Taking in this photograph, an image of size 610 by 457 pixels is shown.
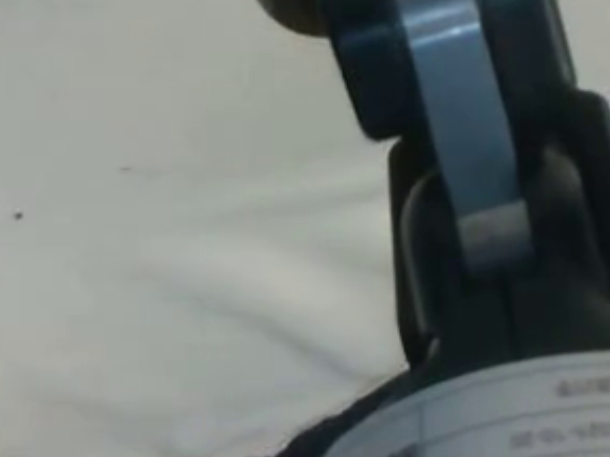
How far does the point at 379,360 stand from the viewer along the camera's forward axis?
844mm

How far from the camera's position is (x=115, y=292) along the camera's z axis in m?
0.57

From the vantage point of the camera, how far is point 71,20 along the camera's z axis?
356mm

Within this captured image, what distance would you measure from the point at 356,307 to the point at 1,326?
21.7 centimetres

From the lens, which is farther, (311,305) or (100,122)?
(311,305)

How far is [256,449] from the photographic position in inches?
38.95

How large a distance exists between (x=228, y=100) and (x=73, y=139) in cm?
5.3

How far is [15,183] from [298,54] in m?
0.11

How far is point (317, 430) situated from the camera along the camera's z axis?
1.00 m

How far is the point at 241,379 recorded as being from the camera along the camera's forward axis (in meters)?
0.78

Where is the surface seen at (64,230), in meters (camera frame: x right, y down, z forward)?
(-0.090, 0.001, 0.488)

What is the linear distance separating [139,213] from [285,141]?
0.214 ft

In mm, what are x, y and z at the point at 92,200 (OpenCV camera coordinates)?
(-77, -10, 471)

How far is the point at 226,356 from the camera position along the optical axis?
71.8cm

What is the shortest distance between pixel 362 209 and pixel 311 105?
121 millimetres

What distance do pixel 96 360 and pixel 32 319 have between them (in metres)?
0.09

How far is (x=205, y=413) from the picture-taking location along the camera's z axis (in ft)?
2.72

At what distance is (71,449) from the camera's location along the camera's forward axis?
80.6 centimetres

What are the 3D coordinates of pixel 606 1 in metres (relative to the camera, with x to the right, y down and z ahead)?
(0.106, -0.080, 0.450)
